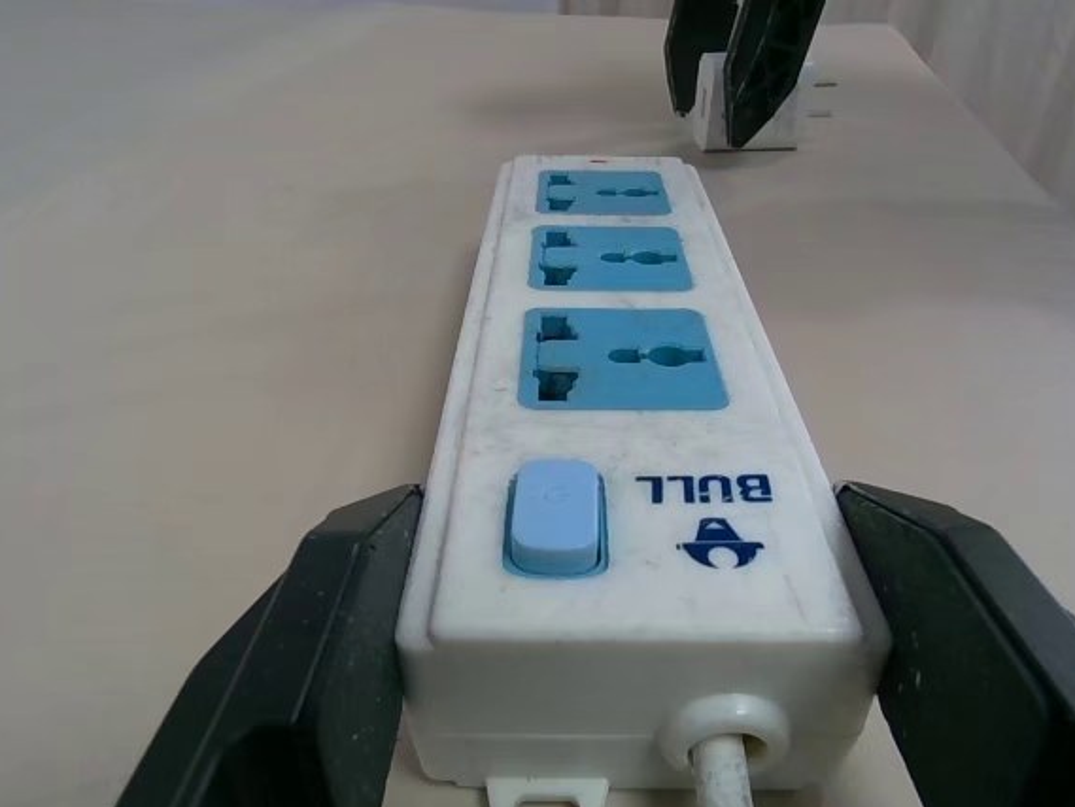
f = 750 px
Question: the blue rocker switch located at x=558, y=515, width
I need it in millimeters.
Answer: approx. 11 millimetres

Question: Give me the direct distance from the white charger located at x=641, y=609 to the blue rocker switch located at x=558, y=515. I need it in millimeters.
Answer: approx. 15 millimetres

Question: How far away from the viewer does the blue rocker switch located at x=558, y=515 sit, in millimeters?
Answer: approx. 89 millimetres

